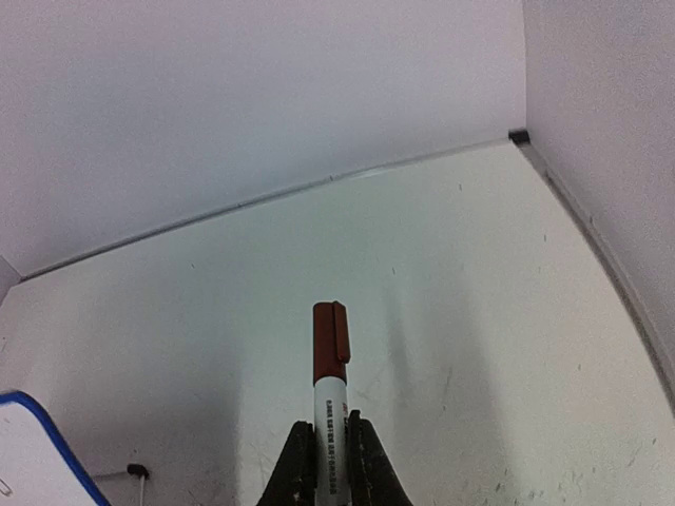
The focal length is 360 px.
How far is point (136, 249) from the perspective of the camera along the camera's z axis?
55.7cm

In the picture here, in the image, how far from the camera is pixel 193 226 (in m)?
0.54

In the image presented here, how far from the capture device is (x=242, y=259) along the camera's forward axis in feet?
1.48

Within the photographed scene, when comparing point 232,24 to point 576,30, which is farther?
point 232,24

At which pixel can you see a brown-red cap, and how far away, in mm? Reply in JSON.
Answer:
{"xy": [330, 358], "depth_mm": 115}

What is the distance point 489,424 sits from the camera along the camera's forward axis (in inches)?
9.23

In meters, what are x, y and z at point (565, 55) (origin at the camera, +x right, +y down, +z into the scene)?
(0.275, -0.231, 0.316)

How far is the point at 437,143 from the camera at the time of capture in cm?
49.9

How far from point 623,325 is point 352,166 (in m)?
0.41

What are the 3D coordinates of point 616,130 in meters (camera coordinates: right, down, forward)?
(0.291, -0.125, 0.273)

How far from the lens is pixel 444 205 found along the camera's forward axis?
408 millimetres

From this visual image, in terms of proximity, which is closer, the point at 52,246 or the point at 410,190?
the point at 410,190

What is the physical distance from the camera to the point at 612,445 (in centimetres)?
18.5

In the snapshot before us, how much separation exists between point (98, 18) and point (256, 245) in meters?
0.39

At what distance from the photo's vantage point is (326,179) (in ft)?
1.76

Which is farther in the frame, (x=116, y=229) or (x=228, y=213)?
(x=116, y=229)

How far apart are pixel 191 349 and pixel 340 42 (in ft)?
1.32

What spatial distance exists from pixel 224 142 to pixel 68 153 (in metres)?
0.29
